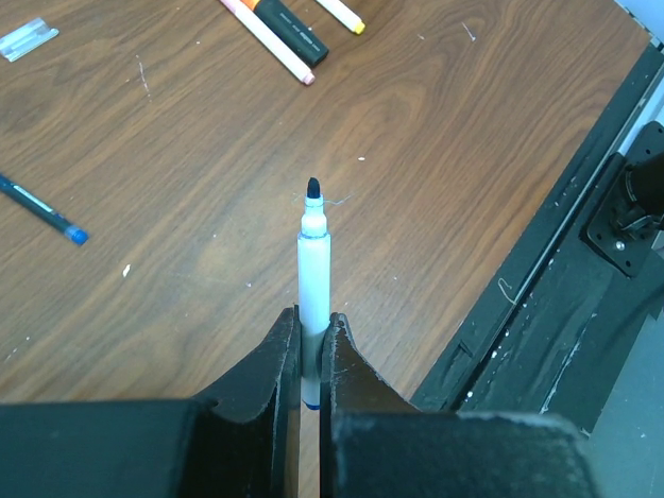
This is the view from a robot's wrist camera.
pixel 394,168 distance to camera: 379 millimetres.
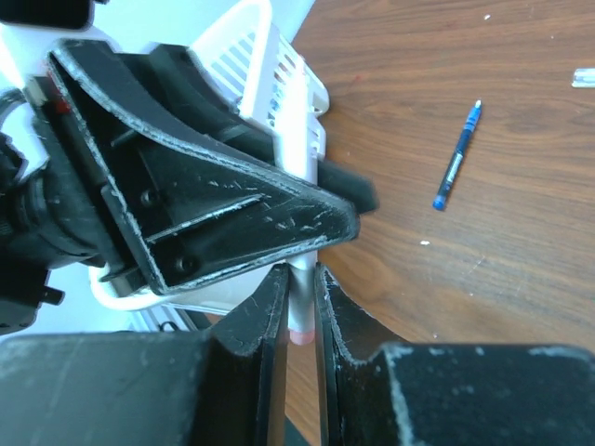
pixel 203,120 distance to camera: 151 millimetres.
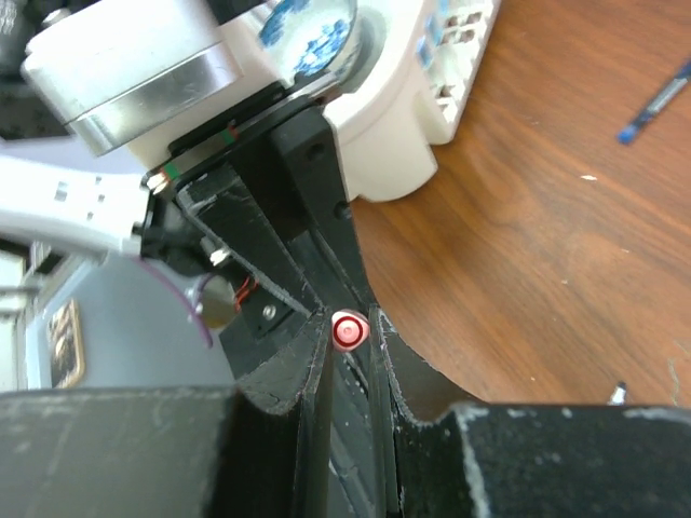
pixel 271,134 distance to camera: 151 millimetres.
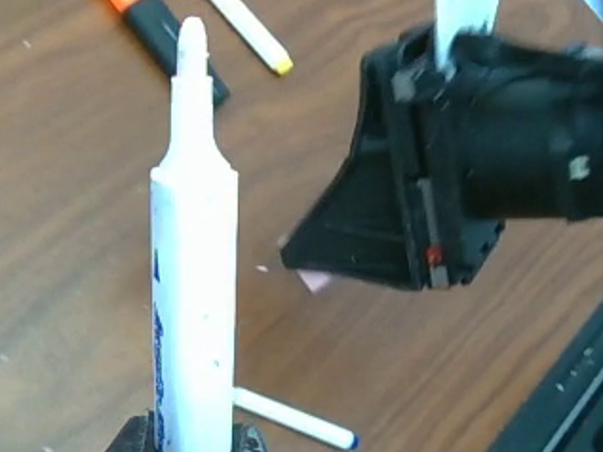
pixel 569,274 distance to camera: 523 millimetres.
